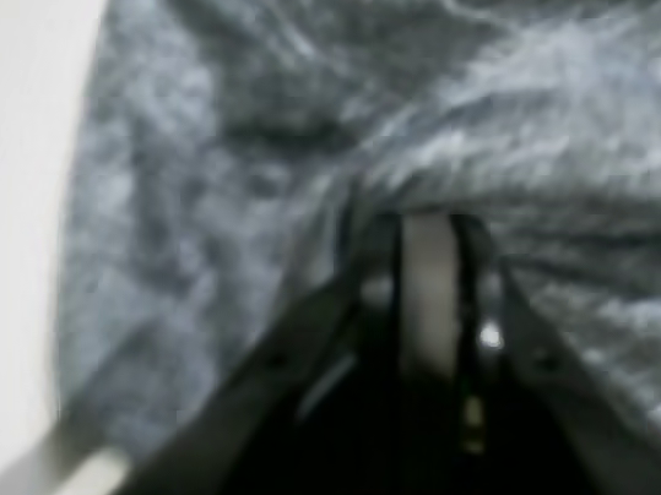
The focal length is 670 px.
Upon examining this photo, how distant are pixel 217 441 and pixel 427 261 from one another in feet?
0.14

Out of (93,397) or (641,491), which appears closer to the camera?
(641,491)

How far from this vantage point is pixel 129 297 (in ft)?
0.40

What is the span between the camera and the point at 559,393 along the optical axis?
7.5cm

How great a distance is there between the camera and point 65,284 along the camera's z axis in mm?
127

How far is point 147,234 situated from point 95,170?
0.02 m

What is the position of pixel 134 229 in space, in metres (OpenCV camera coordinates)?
(-0.034, -0.003, 0.124)

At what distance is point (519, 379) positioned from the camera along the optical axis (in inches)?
3.11

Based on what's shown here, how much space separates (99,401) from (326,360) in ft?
0.18

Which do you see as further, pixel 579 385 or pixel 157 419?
pixel 157 419

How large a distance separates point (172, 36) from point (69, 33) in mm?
19

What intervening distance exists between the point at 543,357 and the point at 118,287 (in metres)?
0.08

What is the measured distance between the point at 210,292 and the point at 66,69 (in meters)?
0.05

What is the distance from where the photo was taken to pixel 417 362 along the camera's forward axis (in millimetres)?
95

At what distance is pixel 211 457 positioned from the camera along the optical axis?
0.07 m

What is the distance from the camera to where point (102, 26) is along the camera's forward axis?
0.436 ft

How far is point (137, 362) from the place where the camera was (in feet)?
0.39

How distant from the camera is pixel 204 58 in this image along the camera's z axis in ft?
0.42

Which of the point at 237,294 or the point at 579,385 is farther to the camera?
the point at 237,294

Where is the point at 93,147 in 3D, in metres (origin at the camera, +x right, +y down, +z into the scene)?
(-0.041, -0.017, 0.129)

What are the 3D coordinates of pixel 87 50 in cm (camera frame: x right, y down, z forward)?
(-4.3, -3.5, 13.2)
